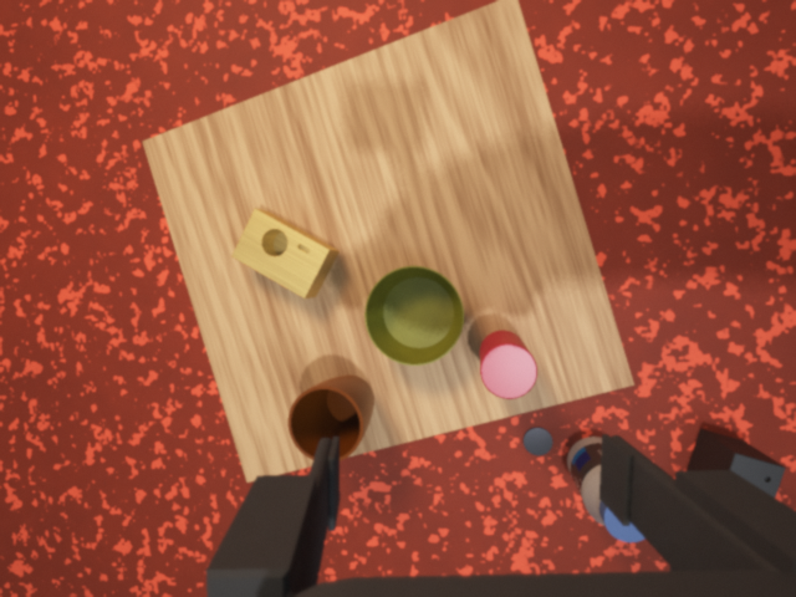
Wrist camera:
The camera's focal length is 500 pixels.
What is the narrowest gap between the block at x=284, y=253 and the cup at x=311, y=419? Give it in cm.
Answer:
6.7 cm
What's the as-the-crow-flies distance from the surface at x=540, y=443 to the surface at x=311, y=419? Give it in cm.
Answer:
18.6 cm
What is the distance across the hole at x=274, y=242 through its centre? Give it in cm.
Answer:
2.2 cm
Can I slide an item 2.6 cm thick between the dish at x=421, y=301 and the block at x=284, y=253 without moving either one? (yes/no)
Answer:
Yes
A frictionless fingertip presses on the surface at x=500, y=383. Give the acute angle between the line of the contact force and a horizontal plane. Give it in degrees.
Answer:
90 deg
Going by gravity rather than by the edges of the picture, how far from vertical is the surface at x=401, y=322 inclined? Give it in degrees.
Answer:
90 deg
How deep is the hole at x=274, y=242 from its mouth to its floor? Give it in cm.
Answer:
2.4 cm
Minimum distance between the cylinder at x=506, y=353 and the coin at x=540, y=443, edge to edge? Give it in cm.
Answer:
4.8 cm
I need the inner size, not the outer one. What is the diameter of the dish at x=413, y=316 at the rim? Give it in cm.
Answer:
7.5 cm
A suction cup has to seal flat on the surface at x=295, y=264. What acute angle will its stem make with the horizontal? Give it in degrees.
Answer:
90 deg
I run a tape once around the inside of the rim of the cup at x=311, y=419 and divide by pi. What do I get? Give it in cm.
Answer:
5.2 cm
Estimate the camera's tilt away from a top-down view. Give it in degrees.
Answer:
10 deg
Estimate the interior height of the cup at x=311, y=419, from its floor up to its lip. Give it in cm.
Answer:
6.8 cm
